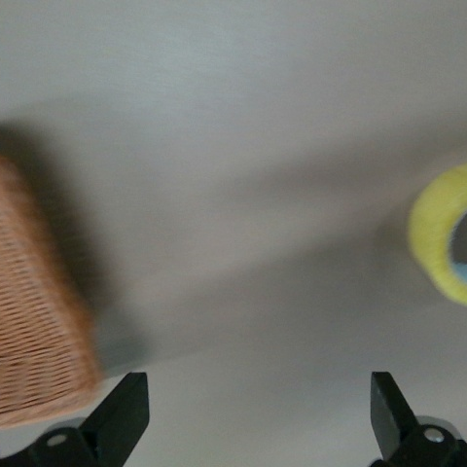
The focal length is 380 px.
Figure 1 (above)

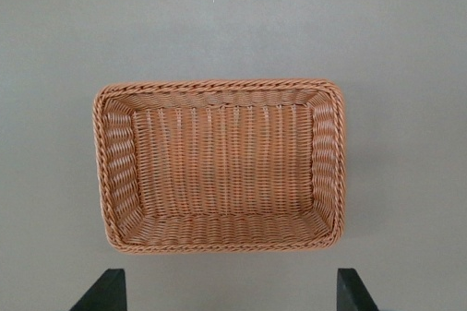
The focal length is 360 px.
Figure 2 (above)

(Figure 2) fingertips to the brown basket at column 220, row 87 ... 13.5 inches
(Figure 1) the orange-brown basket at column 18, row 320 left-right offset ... Left by 9.1 inches
